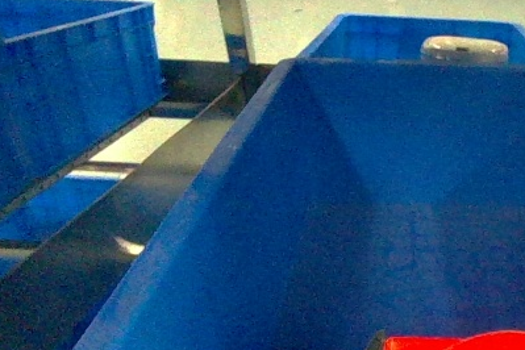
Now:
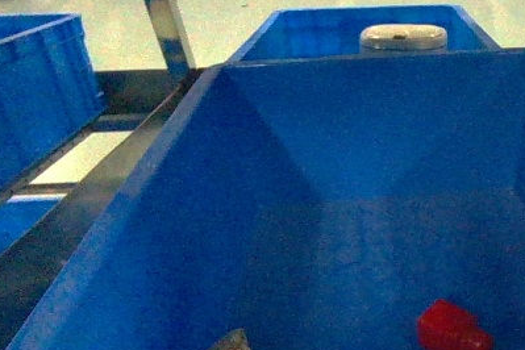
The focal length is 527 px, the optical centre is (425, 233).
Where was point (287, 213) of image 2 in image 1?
[340, 212]
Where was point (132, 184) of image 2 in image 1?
[214, 165]
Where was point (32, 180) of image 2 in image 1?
[91, 157]
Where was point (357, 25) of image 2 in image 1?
[416, 35]
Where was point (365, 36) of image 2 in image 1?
[427, 45]
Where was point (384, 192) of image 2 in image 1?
[437, 200]
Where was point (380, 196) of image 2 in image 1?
[433, 204]
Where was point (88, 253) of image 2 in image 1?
[176, 225]
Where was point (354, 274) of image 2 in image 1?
[405, 277]
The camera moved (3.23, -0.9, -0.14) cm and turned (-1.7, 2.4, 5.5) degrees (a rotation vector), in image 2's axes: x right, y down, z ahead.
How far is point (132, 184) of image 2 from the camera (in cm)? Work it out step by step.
Same point in image 1: (214, 165)
Lens distortion: small
Corrected for the turn = (214, 165) rotated by (1.7, -2.4, -5.5) degrees = (181, 170)
Shift in x = 181 - 132 = 49 px
Pixels from centre = 181 - 425 = -244 px
Depth = (focal length * move right - pixels from centre * move ahead) / shift = (527 * 3.23 - (-244) * (-0.14)) / 49 = (1702.21 - 34.16) / 49 = 1668.05 / 49 = 34.0 cm
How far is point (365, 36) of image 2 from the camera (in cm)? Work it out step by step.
Same point in image 1: (427, 45)
Lens distortion: small
Corrected for the turn = (427, 45) rotated by (1.7, -2.4, -5.5) degrees = (386, 29)
Shift in x = 386 - 365 = 21 px
Pixels from centre = 386 - 425 = -39 px
Depth = (focal length * move right - pixels from centre * move ahead) / shift = (527 * 3.23 - (-39) * (-0.14)) / 21 = (1702.21 - 5.46) / 21 = 1696.75 / 21 = 80.8 cm
